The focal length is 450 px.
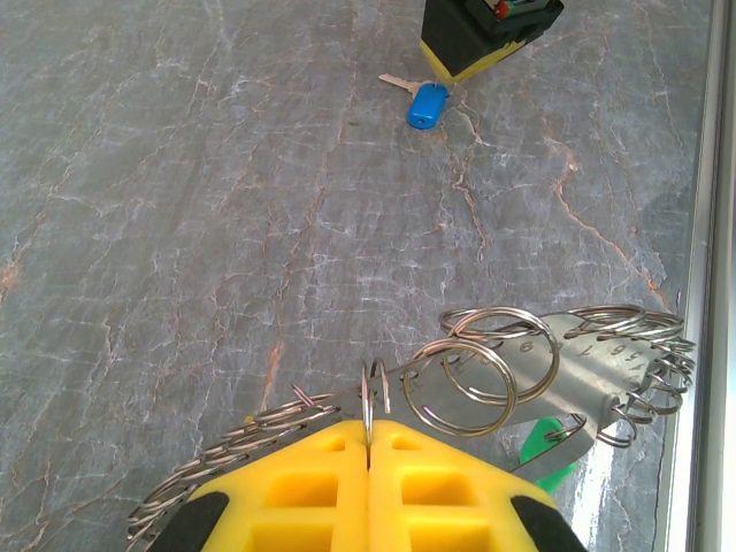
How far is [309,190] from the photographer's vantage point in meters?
0.30

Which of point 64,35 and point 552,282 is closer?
point 552,282

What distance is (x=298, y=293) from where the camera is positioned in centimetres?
25.6

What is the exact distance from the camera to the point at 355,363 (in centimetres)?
23.4

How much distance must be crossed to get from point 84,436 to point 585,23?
0.48m

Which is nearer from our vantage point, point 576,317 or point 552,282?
point 576,317

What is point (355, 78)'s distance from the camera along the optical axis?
35.7 cm

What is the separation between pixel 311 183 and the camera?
0.30 metres

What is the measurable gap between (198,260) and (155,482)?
0.398ft

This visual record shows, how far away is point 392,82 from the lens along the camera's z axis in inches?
13.93

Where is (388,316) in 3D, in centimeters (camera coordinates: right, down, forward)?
(1.4, 2.2, 24.8)

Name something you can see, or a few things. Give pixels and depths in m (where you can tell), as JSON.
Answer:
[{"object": "metal rail", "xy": [719, 230], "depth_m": 0.279}, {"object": "green tag", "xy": [543, 444]}, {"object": "keyring", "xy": [541, 368]}]

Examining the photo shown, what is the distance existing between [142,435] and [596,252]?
267 mm

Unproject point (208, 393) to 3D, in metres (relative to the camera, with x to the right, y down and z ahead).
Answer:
(-0.077, 0.058, 0.226)

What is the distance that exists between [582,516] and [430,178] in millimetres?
206

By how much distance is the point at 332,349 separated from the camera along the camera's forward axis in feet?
0.78

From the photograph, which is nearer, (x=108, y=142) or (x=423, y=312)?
(x=423, y=312)

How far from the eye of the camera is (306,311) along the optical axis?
9.83 inches
